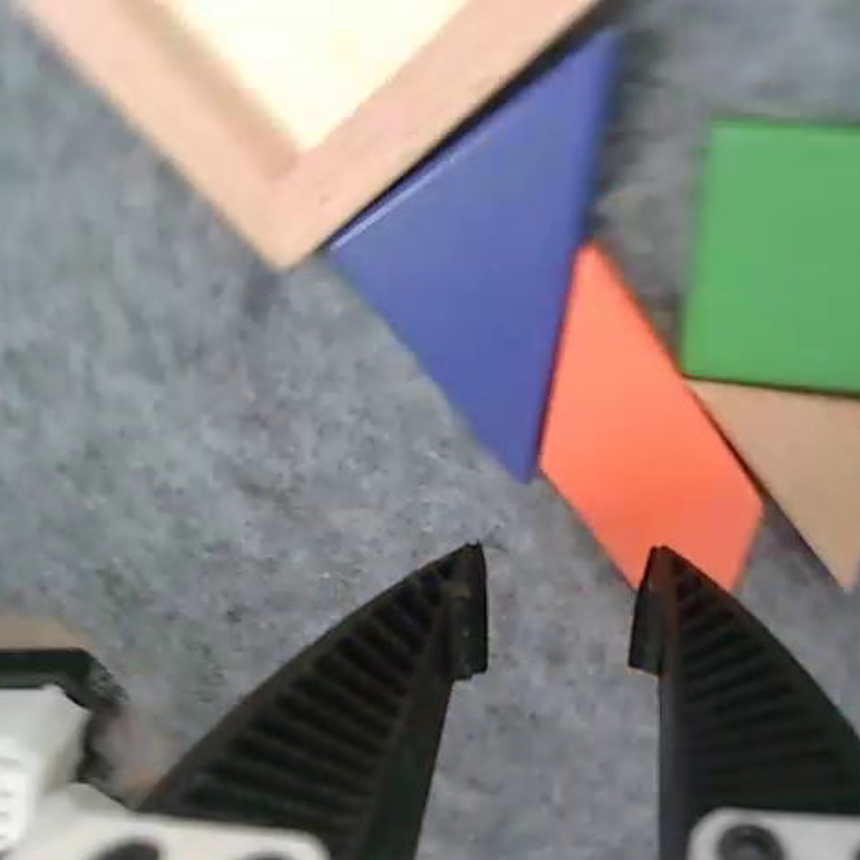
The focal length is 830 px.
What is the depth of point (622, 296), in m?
0.121
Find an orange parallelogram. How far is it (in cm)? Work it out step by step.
Pixel: (646, 442)
Edge pixels: (555, 485), (693, 395)
Span in pixels = sqrt((693 - 555)^2 + (485 - 395)^2) = 165 px
Actual span: about 2.7 cm
Depth = focal length * actual span / span in pixels = 830 * 2.7 / 165 = 13.6 cm
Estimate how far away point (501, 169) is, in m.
0.111
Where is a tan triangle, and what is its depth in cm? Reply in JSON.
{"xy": [827, 468], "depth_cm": 13.2}
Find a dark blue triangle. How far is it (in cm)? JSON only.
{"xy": [490, 275], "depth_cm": 11.8}
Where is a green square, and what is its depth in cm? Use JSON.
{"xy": [838, 255], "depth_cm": 11.6}
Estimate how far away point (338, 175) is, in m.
0.112
